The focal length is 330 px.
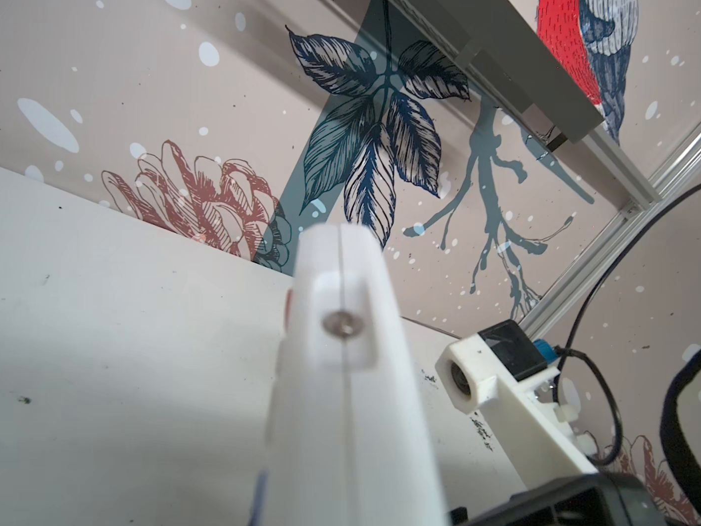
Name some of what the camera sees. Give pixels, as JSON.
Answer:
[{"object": "remote control", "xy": [345, 388]}]

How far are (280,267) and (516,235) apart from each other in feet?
1.54

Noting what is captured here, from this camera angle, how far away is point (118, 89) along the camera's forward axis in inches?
14.78

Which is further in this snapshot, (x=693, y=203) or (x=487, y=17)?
(x=693, y=203)

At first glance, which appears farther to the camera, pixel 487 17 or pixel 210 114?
pixel 210 114

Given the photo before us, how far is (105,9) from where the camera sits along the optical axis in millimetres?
341

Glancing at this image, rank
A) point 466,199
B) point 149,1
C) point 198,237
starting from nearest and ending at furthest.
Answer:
point 149,1 → point 198,237 → point 466,199

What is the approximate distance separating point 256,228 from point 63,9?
30.3 cm

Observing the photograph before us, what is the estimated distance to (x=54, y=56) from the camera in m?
0.34

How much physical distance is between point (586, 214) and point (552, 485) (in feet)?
2.44

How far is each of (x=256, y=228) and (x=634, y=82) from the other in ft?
2.18

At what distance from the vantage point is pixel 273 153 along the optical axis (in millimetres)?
470

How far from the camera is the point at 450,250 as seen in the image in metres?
0.66

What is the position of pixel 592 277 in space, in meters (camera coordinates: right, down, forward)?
(0.514, 0.030, 0.752)

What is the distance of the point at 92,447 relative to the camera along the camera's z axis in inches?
7.73

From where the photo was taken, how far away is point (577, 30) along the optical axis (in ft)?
1.72

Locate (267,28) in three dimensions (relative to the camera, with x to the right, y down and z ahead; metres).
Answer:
(-0.101, -0.262, 0.399)

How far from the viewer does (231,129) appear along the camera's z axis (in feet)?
1.43
